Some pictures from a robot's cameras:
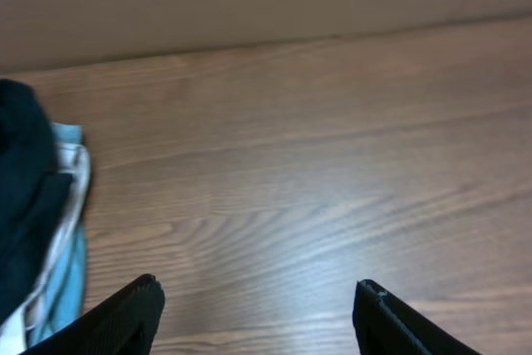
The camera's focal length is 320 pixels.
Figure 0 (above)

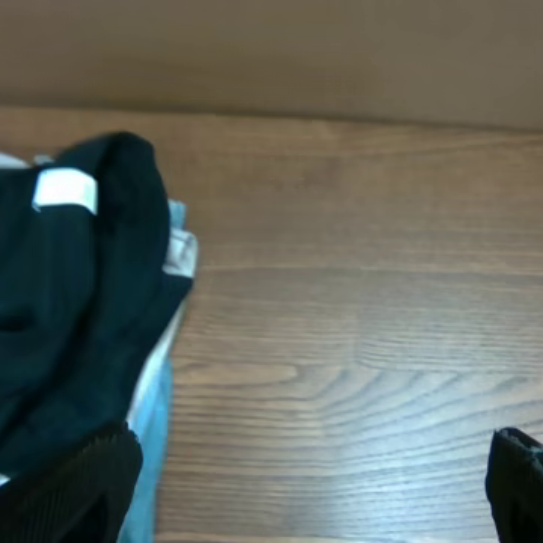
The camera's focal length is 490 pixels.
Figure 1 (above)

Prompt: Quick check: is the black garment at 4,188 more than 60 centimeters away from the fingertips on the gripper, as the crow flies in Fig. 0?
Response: No.

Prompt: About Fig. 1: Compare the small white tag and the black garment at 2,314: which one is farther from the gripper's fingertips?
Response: The small white tag.

